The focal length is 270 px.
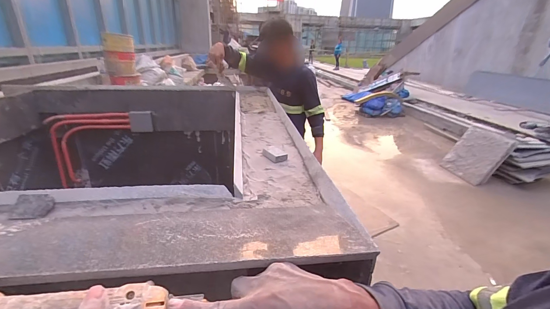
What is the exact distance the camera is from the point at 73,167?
166.3cm

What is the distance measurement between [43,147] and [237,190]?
5.225 feet

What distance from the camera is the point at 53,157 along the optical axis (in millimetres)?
1610

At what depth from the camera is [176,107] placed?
1.577m

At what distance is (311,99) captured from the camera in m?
1.656

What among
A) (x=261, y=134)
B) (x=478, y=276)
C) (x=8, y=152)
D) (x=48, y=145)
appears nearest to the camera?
(x=261, y=134)

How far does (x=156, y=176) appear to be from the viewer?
1.781 m

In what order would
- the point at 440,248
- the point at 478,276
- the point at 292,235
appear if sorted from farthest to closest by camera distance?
the point at 440,248, the point at 478,276, the point at 292,235

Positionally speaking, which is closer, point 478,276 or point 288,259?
point 288,259

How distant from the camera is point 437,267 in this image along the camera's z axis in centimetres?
189.1

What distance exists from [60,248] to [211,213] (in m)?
0.216

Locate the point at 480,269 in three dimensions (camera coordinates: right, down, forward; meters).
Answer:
(1.422, 0.795, 1.875)

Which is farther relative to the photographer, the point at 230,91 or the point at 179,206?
the point at 230,91

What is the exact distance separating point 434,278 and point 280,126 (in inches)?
63.71

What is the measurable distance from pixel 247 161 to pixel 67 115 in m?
1.365

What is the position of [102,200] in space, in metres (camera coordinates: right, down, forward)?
(-0.332, 0.090, 0.522)

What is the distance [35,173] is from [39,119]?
30.9 centimetres

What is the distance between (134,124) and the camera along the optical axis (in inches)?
62.31

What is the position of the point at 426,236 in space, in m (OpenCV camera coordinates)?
(1.241, 0.670, 2.211)

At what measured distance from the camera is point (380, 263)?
1.925m

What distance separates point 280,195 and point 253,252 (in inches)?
10.61

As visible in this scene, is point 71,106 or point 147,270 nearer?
point 147,270

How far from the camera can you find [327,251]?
33.6cm
